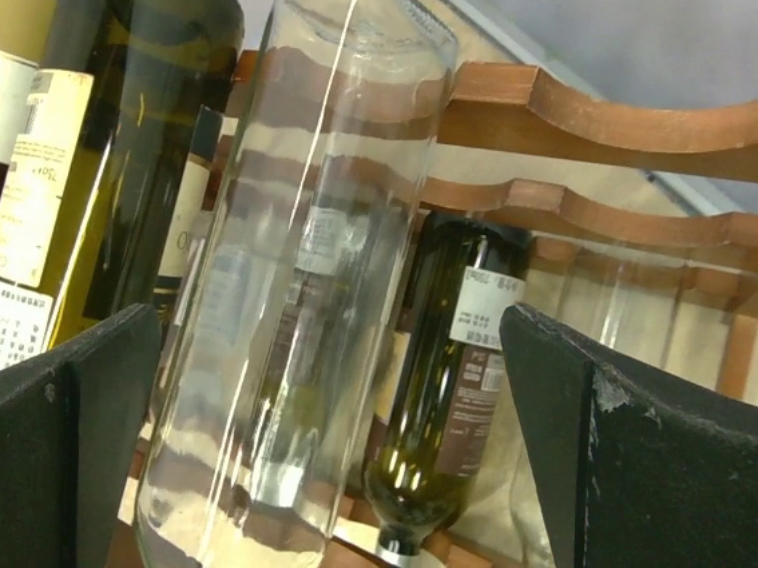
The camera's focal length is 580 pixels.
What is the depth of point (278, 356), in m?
0.17
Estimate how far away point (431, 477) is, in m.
0.36
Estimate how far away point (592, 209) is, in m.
0.29
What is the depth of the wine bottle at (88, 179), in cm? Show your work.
Actual span: about 6.1 cm
Edges: (13, 155), (174, 206)
Apparent span = sqrt((174 - 13)^2 + (206 - 155)^2) = 169 px
Distance = focal length * actual span / apparent span = 580 * 6.1 / 169 = 20.9 cm
